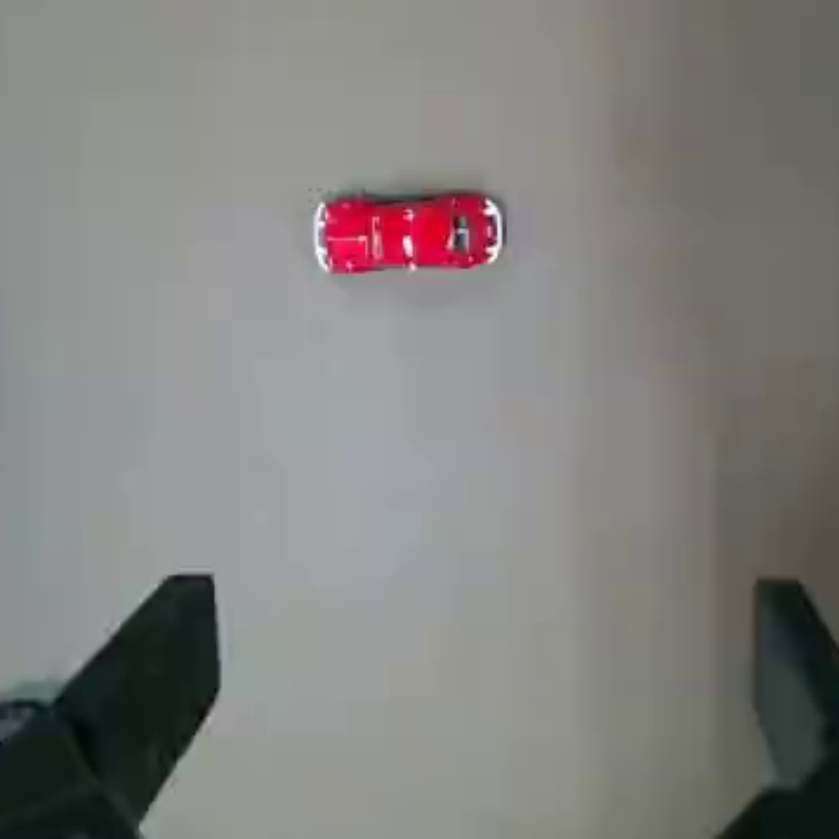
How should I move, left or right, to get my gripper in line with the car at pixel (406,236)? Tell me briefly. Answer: Left, I think.
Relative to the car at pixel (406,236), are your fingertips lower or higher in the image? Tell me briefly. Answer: In the image, the fingertips appear lower than the car at pixel (406,236).
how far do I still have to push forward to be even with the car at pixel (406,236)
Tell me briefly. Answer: Roughly 415mm ahead of the tips.
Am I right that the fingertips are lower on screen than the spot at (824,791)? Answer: No.
